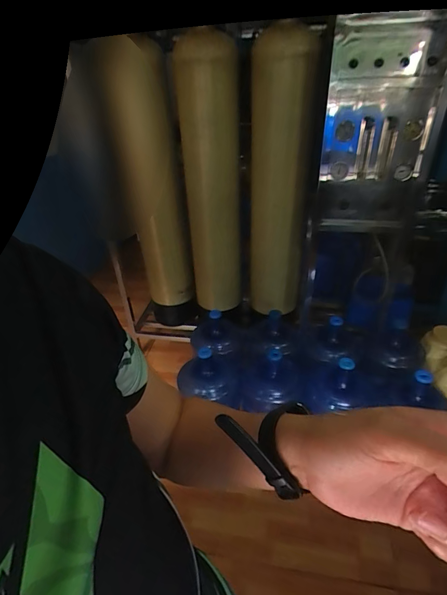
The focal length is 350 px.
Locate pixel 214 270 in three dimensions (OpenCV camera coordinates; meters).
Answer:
(-0.047, -0.138, 1.784)

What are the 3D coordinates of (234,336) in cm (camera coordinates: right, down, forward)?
(5.3, 18.5, 164.9)

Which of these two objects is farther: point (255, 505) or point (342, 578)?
point (255, 505)

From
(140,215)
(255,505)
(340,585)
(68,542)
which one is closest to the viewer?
(68,542)

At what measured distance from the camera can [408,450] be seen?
0.17m

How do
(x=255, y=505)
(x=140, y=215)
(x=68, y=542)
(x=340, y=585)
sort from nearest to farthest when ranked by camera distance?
1. (x=68, y=542)
2. (x=340, y=585)
3. (x=255, y=505)
4. (x=140, y=215)

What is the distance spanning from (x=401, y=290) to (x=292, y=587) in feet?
4.47

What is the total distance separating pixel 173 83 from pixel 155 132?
240 millimetres

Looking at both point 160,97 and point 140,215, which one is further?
point 140,215

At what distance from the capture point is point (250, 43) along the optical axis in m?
1.18

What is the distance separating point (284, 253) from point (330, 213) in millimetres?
263

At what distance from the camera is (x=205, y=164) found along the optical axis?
1.44 meters

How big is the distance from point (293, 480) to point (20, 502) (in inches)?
6.37

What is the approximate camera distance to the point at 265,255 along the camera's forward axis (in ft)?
5.38

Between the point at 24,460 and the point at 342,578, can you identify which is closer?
the point at 24,460

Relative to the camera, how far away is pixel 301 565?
1146 millimetres

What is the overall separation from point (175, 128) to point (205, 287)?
0.76m

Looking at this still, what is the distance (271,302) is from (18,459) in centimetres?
154.8

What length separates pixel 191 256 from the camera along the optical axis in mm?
1764

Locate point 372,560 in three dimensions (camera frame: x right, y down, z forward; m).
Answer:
(0.502, 0.887, 1.161)

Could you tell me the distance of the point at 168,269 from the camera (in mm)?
1797

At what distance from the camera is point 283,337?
1542 mm

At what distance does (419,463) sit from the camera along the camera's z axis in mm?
165
